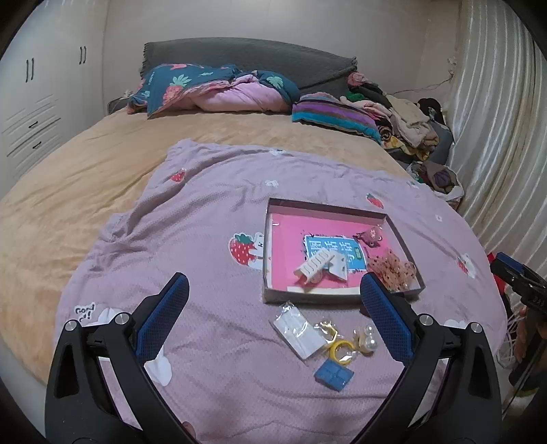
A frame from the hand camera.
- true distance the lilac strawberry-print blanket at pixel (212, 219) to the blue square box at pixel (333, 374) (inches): 13.6
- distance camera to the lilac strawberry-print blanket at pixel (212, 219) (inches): 16.1
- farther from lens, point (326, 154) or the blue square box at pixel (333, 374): point (326, 154)
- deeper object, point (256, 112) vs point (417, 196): point (256, 112)
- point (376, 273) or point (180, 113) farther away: point (180, 113)
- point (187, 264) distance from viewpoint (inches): 12.7
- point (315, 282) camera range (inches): 13.2
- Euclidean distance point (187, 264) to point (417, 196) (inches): 31.2
